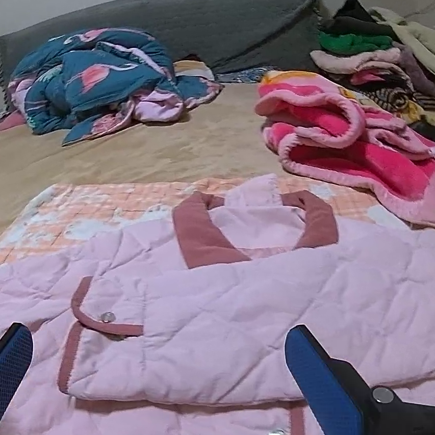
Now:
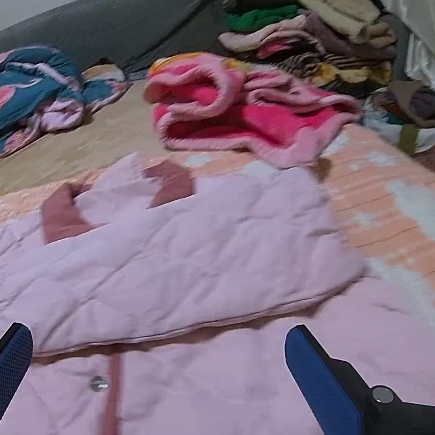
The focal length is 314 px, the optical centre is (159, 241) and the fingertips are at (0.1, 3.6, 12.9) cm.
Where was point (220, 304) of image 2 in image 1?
[395, 365]
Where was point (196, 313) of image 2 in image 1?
[378, 374]
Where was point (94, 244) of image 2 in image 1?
[261, 281]
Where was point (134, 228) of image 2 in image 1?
[301, 270]
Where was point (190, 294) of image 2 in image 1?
[370, 352]
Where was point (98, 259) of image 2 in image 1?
[273, 302]
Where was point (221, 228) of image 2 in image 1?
[387, 286]
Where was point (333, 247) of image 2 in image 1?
out of view
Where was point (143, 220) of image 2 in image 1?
[308, 262]
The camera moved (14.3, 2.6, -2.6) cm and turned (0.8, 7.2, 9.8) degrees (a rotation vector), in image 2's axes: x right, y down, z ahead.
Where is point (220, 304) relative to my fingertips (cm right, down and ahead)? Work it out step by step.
In image 1: (395, 365)
Lens distortion: too large to triangulate
Depth ≈ 24.2 cm
Right of the camera ≈ 4.8 cm
Down from the camera ≈ 5.0 cm
From the fingertips = (right, down, depth) - fingertips = (4.8, 5.0, 24.2) - (0.1, 3.6, 12.9) = (4.7, 1.4, 11.3) cm
Between the fingers? no
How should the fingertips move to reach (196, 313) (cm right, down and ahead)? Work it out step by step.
In image 1: (378, 374)
Lens distortion: too large to triangulate
Depth ≈ 24.1 cm
Right of the camera ≈ 2.9 cm
Down from the camera ≈ 5.7 cm
From the fingertips = (right, down, depth) - fingertips = (2.9, 5.7, 24.1) - (0.1, 3.6, 12.9) = (2.8, 2.1, 11.2) cm
Between the fingers? no
